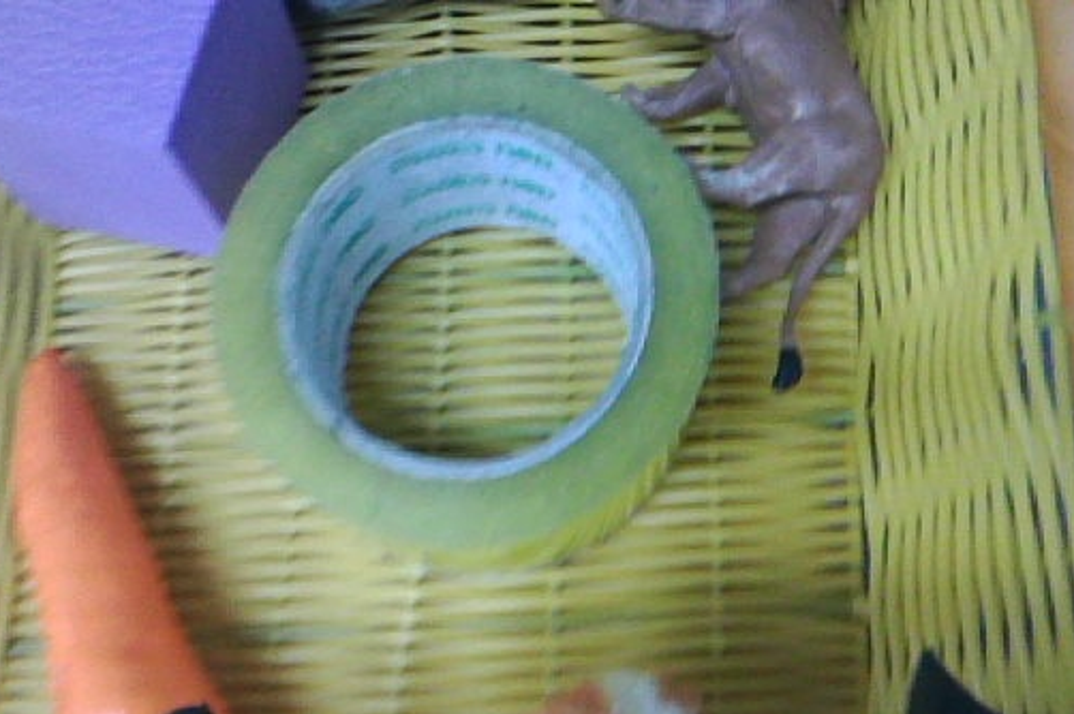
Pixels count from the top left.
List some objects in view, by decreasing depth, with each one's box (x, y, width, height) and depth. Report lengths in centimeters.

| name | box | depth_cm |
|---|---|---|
| brown toy animal | [597, 0, 289, 391] | 26.2 |
| green tape roll | [214, 58, 505, 508] | 24.5 |

